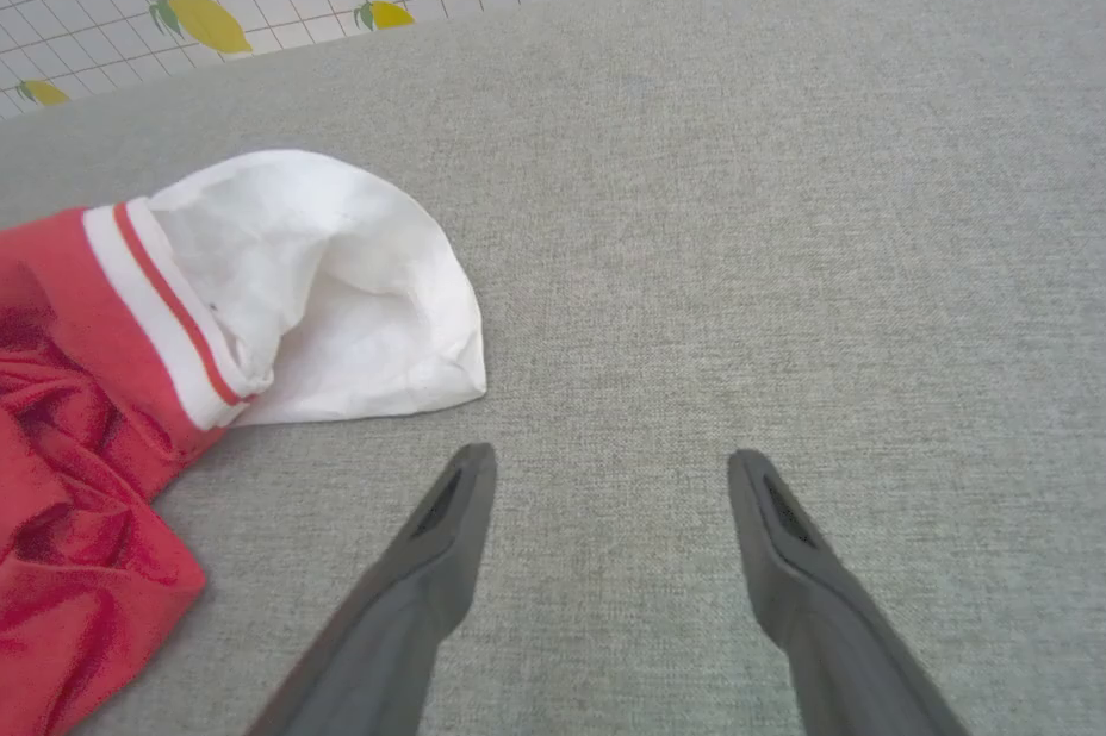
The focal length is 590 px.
<question>I'd like to know the width of the white sleeve. Give it in centimetres.</question>
<answer>6.3 centimetres</answer>
<question>Depth to the white sleeve, please. Give it in centimetres.</question>
<answer>16.8 centimetres</answer>
